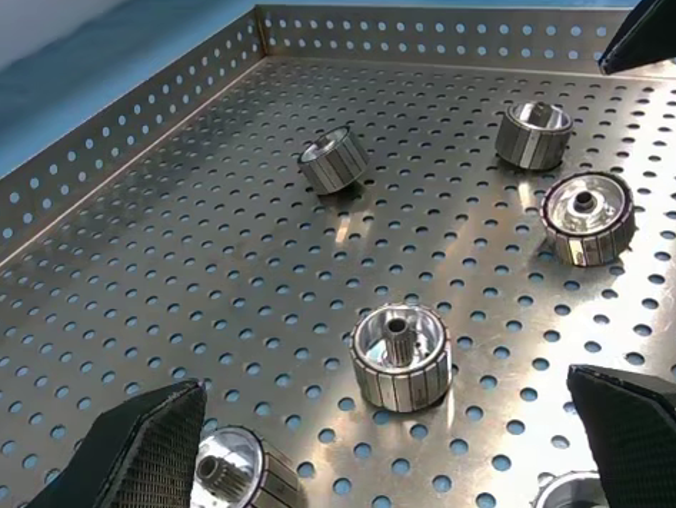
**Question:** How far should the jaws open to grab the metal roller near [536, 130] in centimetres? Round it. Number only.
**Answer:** 3

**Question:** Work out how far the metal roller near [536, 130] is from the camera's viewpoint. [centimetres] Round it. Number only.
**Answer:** 28

